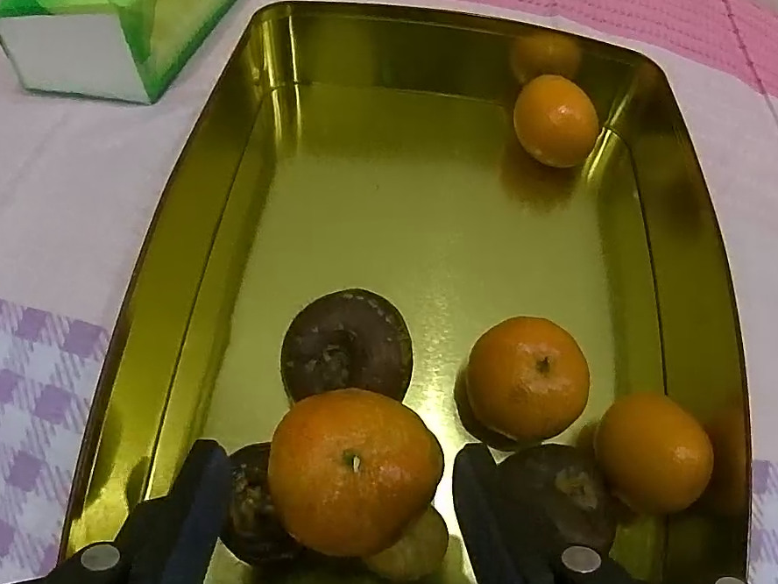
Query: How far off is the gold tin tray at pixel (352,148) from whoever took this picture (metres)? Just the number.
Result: 0.22
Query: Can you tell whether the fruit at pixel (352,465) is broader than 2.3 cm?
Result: Yes
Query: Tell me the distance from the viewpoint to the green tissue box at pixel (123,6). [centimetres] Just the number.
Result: 19
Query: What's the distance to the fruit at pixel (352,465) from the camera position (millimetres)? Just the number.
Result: 112
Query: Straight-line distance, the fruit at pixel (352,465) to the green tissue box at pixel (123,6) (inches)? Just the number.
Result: 8
